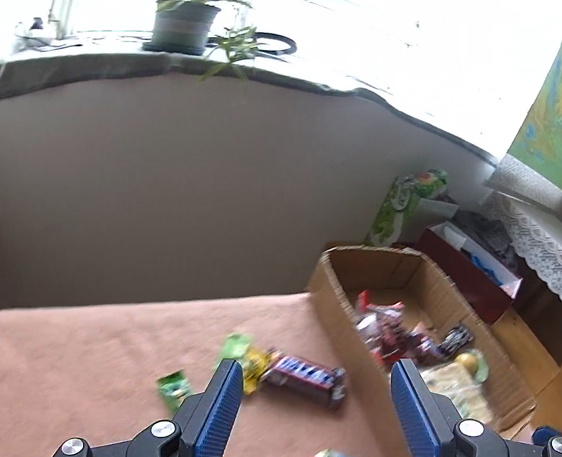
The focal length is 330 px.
- Please identify which of the surface at (451, 66) and the surface at (492, 309) is nearest the camera.
- the surface at (492, 309)
- So how far away from us is the surface at (325, 348) in this picture?
- 316 millimeters
- What is the depth value of the surface at (424, 357)?
- 286 millimeters
